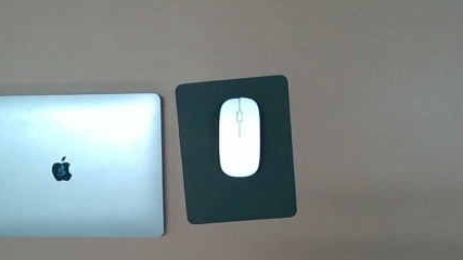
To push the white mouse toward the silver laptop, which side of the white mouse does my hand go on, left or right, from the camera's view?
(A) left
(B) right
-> B
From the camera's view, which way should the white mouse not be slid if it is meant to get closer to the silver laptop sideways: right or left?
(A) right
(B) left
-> A
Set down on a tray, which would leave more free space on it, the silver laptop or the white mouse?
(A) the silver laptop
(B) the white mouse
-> B
